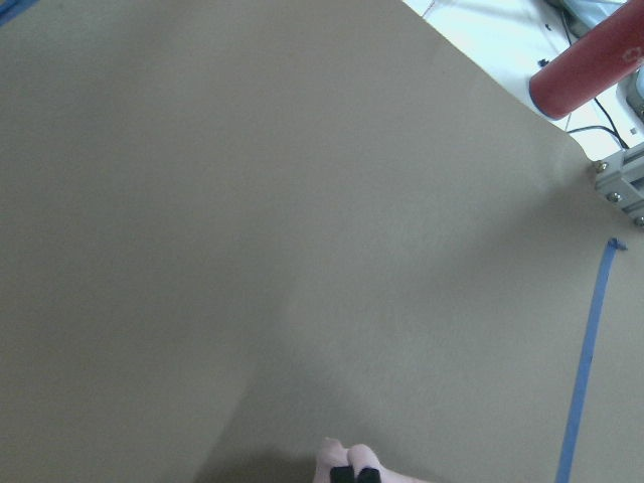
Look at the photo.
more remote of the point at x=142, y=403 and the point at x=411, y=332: point at x=411, y=332
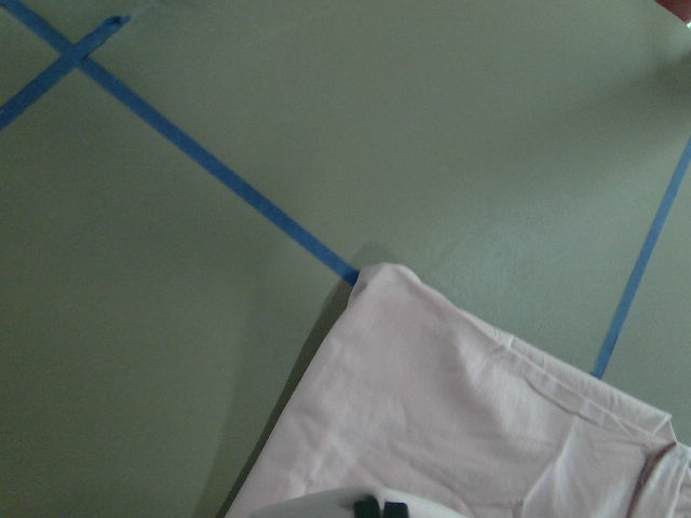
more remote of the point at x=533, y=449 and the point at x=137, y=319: point at x=533, y=449
